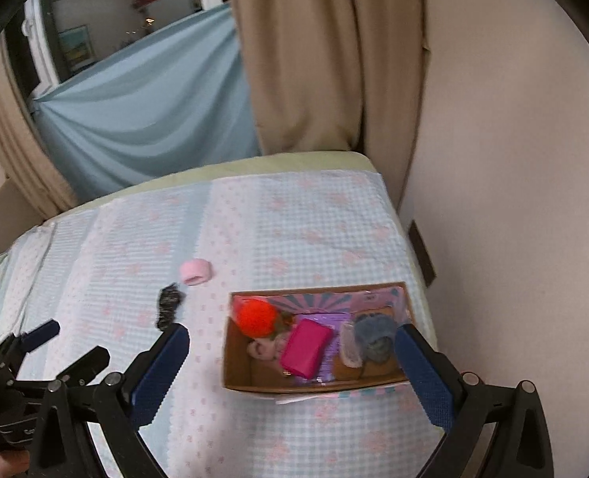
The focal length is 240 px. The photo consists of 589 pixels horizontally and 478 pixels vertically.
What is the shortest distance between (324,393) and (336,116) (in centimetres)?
74.5

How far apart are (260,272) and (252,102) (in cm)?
56.0

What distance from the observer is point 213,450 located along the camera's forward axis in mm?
303

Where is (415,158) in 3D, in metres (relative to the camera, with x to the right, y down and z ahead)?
(0.416, -0.283, 0.734)

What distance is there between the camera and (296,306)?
43.4 cm

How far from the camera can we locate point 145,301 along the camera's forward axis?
521mm

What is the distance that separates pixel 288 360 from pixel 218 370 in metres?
0.160

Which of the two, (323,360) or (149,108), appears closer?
(323,360)

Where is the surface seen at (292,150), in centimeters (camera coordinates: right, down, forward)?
(-0.5, -32.8, 85.9)

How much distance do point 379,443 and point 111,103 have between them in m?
1.427

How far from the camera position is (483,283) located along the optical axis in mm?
424

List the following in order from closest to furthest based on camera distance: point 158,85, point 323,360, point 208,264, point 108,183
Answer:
point 323,360 < point 208,264 < point 158,85 < point 108,183

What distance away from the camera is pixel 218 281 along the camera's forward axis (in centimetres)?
54.0

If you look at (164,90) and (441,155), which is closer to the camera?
(441,155)

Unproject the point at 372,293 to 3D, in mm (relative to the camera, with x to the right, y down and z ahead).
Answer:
(136, 93, 400)

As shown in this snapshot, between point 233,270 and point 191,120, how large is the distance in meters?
0.742

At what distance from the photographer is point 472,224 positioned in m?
0.466

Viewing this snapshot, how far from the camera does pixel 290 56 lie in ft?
1.853

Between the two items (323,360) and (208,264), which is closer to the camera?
(323,360)

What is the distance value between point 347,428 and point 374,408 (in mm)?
59

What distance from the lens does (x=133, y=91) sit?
2.331 feet

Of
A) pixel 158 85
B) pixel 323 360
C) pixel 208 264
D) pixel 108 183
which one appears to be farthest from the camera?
pixel 108 183

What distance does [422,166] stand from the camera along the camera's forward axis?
27.38 inches
